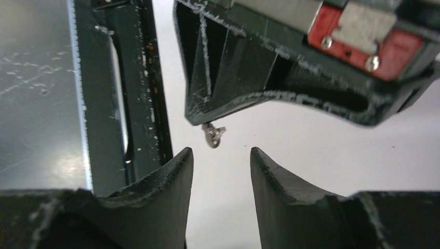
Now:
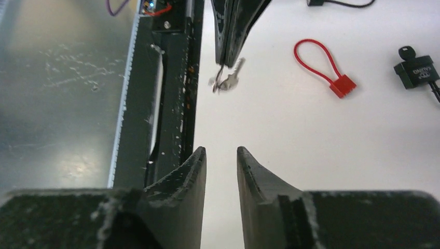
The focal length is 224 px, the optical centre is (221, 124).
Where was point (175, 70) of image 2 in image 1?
[130, 51]
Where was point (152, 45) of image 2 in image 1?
[96, 27]
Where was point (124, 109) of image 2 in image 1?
[84, 108]
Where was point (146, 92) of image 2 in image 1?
[103, 84]
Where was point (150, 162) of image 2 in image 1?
[127, 162]
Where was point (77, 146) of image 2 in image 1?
[42, 160]
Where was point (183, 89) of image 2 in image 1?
[145, 72]
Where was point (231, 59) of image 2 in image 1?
moved
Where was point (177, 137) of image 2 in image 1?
[151, 128]
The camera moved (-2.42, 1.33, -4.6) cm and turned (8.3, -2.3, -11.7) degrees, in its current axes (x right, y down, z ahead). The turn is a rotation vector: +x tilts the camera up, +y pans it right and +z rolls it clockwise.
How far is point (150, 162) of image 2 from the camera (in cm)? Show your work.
Match in image 1: (127, 162)
Lens distortion: small
With the camera's turn undone = (127, 162) rotated by (-8.3, 2.3, 11.7) degrees = (126, 176)
Disparity in x = 126 - 150 = -24 px
Pixels from centre = 126 - 221 = -95 px
Depth = (focal length · move right - pixels from centre · move ahead) / disparity = (224 · (-2.42) - (-95) · (-4.6)) / (-24) = (-542.08 - 437) / (-24) = -979.08 / (-24) = 40.8 cm
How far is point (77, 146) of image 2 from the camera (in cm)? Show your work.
Match in image 1: (42, 160)
Lens distortion: small
With the camera's turn undone = (42, 160) rotated by (-8.3, 2.3, 11.7) degrees = (46, 156)
Disparity in x = 46 - 77 = -31 px
Pixels from centre = 46 - 221 = -175 px
Depth = (focal length · move right - pixels from centre · move ahead) / disparity = (224 · (-2.42) - (-175) · (-4.6)) / (-31) = (-542.08 - 805) / (-31) = -1347.08 / (-31) = 43.5 cm
